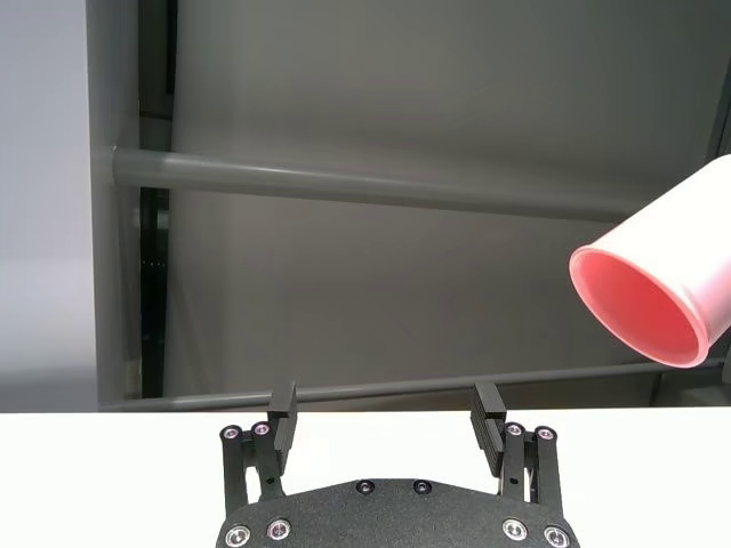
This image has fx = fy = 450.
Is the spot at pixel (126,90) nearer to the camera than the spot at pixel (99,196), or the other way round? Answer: spot at pixel (99,196)
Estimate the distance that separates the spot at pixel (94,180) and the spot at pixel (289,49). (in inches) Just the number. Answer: 18.6
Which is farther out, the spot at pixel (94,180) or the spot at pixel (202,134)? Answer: spot at pixel (202,134)
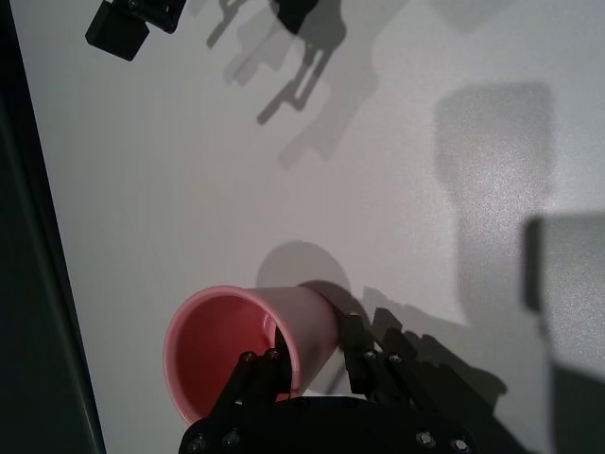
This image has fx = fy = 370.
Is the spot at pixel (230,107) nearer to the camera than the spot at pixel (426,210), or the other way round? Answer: spot at pixel (426,210)
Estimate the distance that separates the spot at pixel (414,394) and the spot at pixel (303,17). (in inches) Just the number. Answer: 8.6
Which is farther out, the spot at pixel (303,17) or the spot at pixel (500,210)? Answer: spot at pixel (303,17)
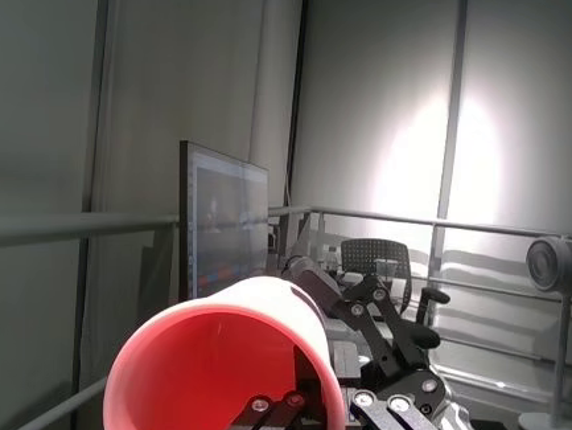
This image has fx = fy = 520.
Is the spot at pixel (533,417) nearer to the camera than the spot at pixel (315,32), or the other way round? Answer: spot at pixel (533,417)
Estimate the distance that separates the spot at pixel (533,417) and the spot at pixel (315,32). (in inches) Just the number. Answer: 95.4
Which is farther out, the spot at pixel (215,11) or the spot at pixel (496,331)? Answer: spot at pixel (496,331)
